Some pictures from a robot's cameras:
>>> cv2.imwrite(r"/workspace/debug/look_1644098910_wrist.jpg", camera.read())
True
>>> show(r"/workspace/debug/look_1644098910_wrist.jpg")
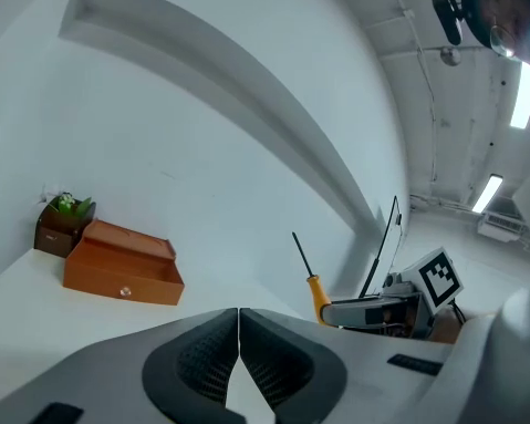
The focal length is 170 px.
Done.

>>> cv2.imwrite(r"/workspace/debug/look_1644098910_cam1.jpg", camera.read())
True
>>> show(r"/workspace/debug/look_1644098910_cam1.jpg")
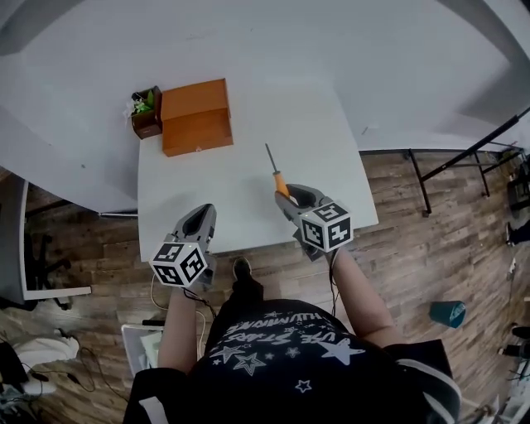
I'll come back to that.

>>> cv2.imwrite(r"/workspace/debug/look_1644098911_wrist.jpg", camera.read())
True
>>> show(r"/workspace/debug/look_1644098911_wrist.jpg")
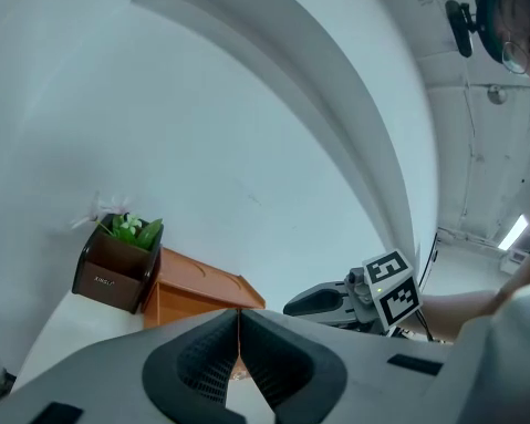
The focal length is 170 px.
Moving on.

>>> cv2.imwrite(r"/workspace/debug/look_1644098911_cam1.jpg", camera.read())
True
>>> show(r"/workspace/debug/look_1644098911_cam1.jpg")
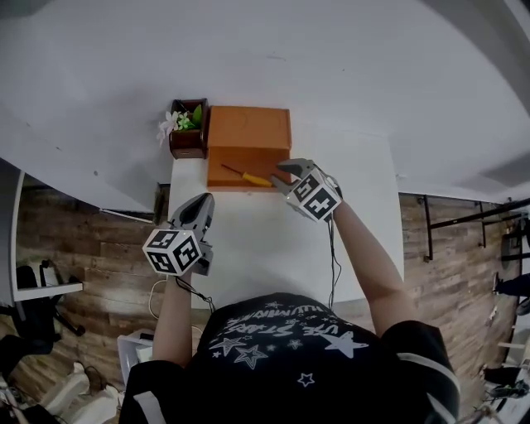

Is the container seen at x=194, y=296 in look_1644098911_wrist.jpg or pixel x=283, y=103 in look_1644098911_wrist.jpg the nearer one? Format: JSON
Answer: {"answer": "container seen at x=194, y=296 in look_1644098911_wrist.jpg"}
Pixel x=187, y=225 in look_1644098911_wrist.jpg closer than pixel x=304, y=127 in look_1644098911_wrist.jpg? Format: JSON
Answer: {"answer": true}
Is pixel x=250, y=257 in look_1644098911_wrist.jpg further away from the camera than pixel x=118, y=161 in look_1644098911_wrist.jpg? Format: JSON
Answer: {"answer": true}
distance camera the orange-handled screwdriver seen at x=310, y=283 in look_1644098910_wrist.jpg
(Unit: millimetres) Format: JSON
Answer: {"answer_mm": 233}
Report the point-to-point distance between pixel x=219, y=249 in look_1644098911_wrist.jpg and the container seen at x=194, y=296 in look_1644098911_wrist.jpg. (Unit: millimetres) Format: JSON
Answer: {"answer_mm": 180}
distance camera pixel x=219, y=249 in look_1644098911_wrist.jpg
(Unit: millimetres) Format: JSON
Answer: {"answer_mm": 441}
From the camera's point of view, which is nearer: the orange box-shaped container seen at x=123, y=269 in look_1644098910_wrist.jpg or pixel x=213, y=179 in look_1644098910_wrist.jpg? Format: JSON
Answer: {"answer": "orange box-shaped container seen at x=123, y=269 in look_1644098910_wrist.jpg"}
